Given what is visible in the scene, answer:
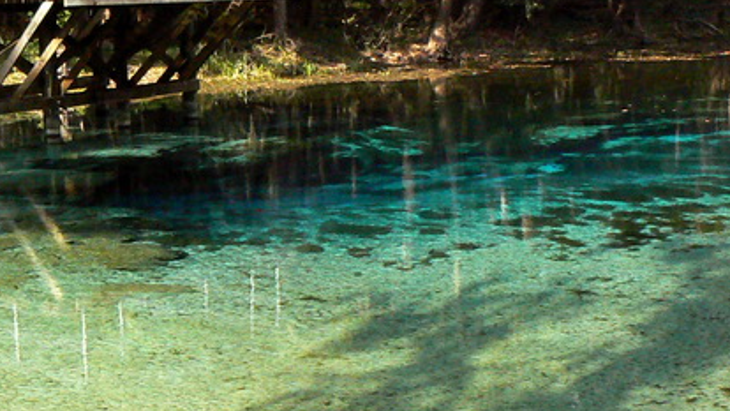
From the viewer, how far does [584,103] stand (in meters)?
26.0

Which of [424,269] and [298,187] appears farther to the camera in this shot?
[298,187]

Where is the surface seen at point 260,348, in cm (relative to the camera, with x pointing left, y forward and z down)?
(64, 914, 87)

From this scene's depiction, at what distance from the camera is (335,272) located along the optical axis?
1149cm

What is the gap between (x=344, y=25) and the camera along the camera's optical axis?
3785 centimetres

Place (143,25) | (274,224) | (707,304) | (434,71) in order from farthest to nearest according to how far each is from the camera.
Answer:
1. (434,71)
2. (143,25)
3. (274,224)
4. (707,304)

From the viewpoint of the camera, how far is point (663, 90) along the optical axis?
28123 mm

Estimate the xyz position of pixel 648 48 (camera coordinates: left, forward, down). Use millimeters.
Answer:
(-7245, 39978, -4005)

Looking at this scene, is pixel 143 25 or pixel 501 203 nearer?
pixel 501 203

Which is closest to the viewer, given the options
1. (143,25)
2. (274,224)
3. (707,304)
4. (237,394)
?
(237,394)

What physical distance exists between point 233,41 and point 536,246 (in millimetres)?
21621

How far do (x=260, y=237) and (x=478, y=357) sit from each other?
4.48 meters

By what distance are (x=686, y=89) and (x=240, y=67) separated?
9173 mm

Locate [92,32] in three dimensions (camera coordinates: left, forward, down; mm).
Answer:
(4084, 22648, -2589)

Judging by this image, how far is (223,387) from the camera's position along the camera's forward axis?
8.27 meters

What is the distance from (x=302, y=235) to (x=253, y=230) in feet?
1.87

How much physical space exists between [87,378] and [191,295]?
2284 millimetres

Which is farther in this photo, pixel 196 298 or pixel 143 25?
pixel 143 25

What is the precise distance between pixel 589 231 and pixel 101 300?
15.4 feet

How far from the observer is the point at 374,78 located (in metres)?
31.8

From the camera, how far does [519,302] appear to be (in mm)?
10495

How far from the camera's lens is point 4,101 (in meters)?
20.8

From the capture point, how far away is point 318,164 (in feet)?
59.5
